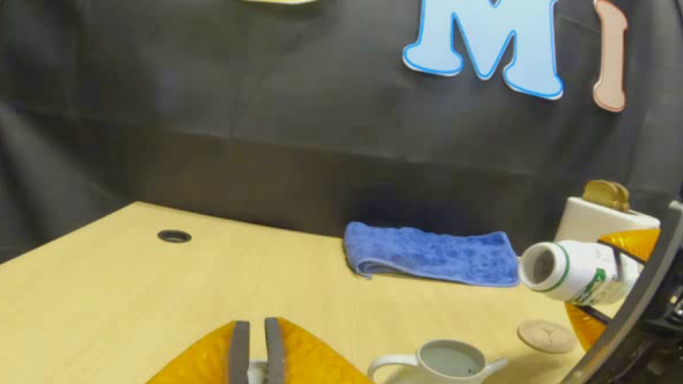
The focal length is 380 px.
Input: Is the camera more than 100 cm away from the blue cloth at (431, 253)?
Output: no
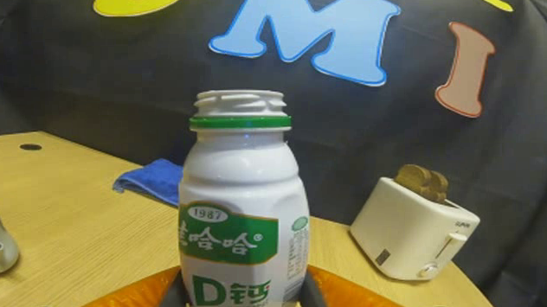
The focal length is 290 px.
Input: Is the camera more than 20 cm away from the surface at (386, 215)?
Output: yes
